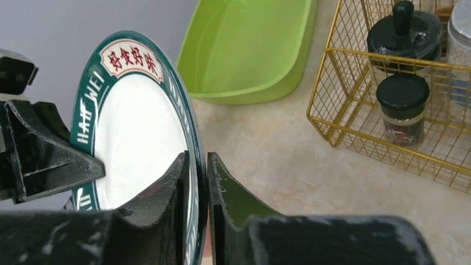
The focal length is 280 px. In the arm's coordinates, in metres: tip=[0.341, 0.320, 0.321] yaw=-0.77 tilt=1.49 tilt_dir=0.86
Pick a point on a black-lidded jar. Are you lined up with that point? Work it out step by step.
Black-lidded jar: at (402, 89)
Where the gripper would land if lowered straight down: (339, 246)
Offset right in the image ~ 0.118 m
Offset up in the image ~ 0.101 m
Image right, in the arm's axes = (cos(yaw), sin(yaw)) = (cos(-0.77), sin(-0.77)) = (0.718, -0.696)
Image up, in the arm's axes = (-sin(yaw), cos(yaw)) = (0.696, 0.718)
Move = offset right * image right + offset up * image up = 0.118 * (0.718, -0.696) + 0.101 * (0.696, 0.718) = (0.155, -0.010) m
Goal = tip + move = (0.341, 0.320) + (0.155, -0.010) = (0.496, 0.310) m
Distance to move = sqrt(0.155**2 + (-0.010)**2) = 0.155 m
Lined up (within 0.02 m)? 0.155 >= 0.02, so no
